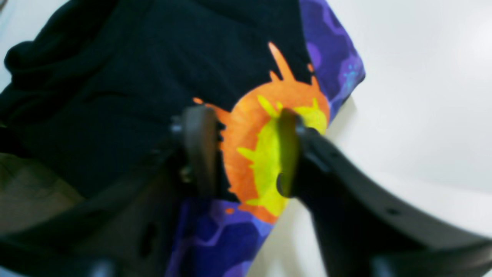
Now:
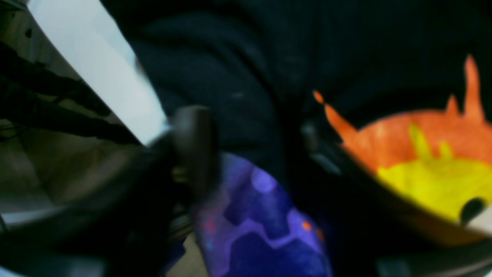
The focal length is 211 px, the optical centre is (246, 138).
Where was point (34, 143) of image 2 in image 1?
out of view
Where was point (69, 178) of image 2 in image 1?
out of view
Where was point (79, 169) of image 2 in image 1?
out of view
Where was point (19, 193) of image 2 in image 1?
out of view
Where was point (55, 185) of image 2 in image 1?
out of view
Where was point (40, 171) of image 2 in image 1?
out of view
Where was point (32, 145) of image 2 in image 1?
out of view
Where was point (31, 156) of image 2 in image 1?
out of view
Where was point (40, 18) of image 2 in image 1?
out of view
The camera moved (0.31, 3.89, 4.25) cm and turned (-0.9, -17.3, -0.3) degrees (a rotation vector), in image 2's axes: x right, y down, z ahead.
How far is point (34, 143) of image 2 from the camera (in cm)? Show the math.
In image 1: out of view, so can't triangulate
Estimated depth ≈ 134.5 cm
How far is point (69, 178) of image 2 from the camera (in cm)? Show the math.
In image 1: out of view, so can't triangulate
Estimated depth ≈ 123.8 cm
